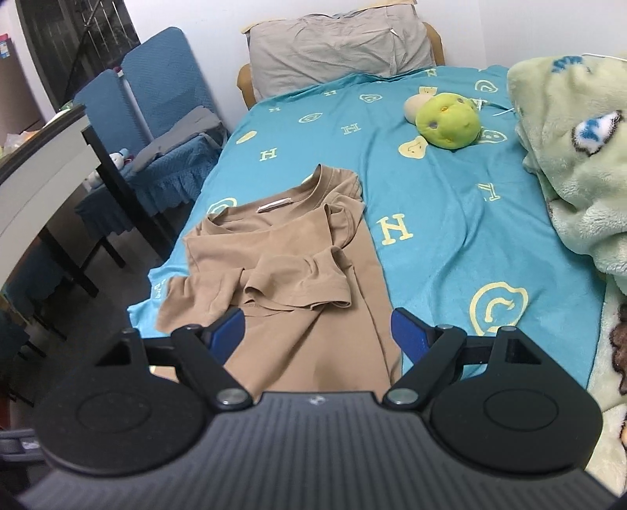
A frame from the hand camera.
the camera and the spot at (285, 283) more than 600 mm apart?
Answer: no
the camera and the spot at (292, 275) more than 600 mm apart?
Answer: no
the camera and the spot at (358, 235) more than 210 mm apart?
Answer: yes
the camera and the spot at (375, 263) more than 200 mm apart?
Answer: yes
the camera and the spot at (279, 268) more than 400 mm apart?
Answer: no
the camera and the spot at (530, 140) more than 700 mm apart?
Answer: no
